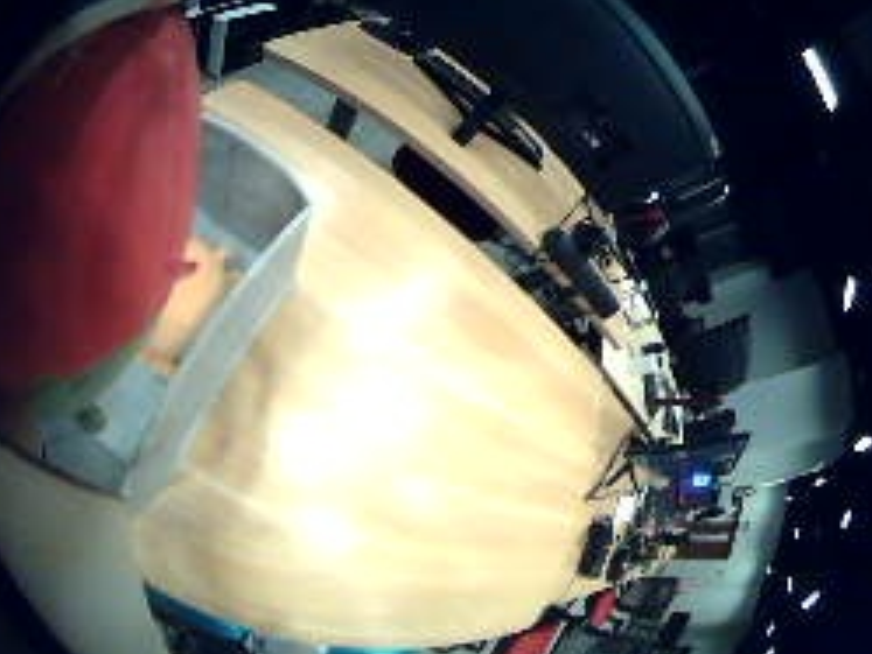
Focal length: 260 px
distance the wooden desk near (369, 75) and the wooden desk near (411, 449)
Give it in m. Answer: It's about 0.715 m.
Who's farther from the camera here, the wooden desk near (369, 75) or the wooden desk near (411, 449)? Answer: The wooden desk near (369, 75), by depth.
